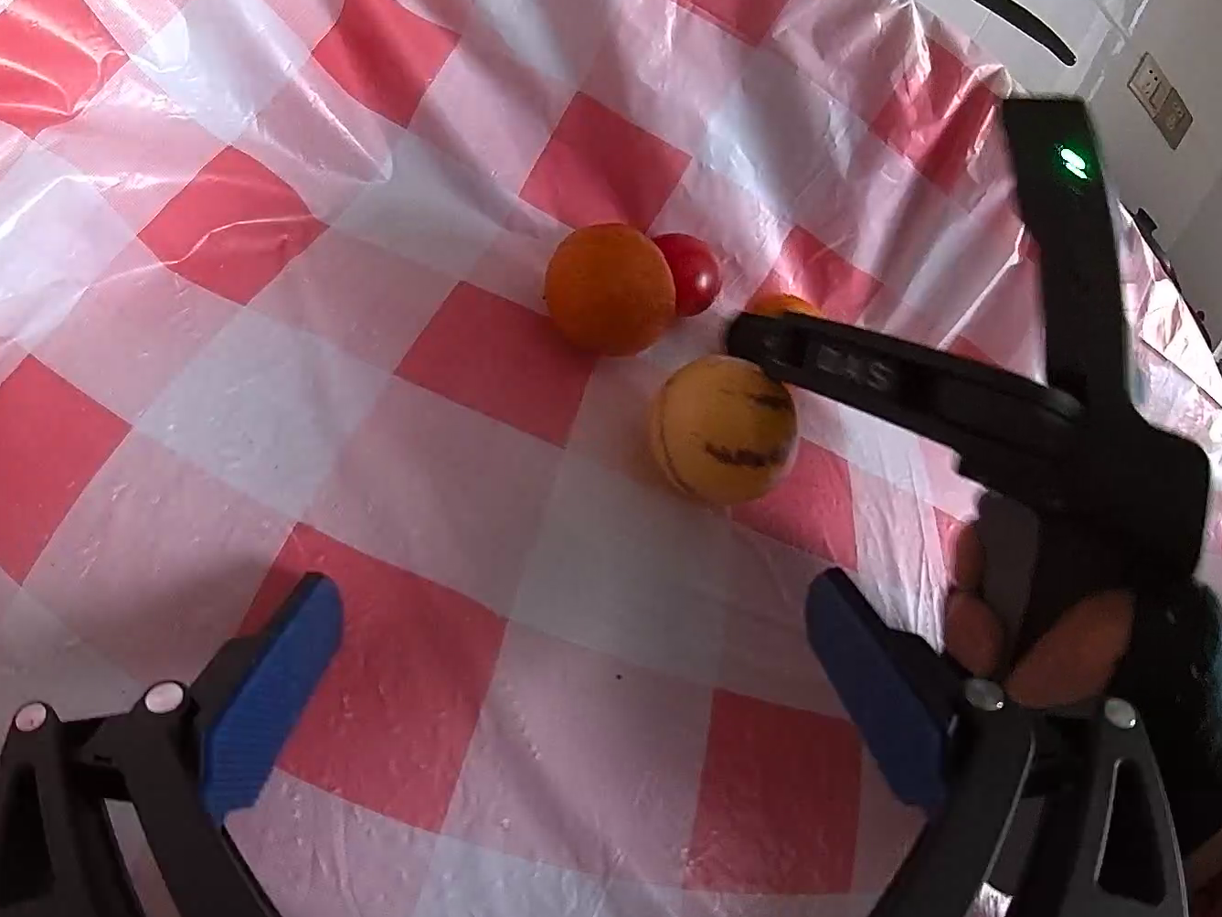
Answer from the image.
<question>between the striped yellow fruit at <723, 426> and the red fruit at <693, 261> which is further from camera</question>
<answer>the red fruit</answer>
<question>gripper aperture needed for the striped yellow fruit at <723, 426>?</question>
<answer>4.3 centimetres</answer>
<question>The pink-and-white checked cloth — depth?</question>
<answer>15.7 centimetres</answer>
